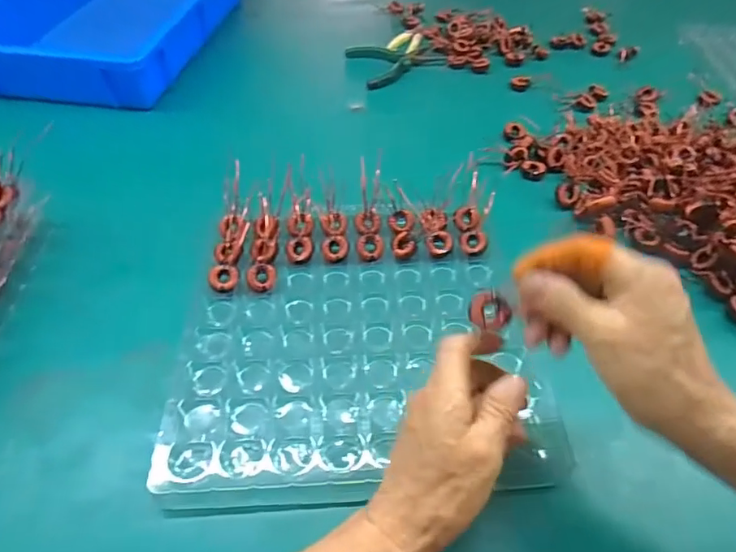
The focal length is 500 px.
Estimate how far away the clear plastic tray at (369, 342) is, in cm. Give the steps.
Opposite edges: (147, 475), (570, 440)
Real span across the view ≈ 35.7 cm
Span in pixels = √((570 - 147)² + (475 - 440)²) = 424 px
Distance = focal length · real span / span in pixels = 500 · 35.7 / 424 = 42.1 cm
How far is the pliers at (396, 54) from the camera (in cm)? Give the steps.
Opposite edges: (366, 83), (446, 58)
Real span across the view ≈ 13.0 cm
Span in pixels = √((446 - 366)² + (83 - 58)²) = 84 px
Distance = focal length · real span / span in pixels = 500 · 13.0 / 84 = 77.4 cm
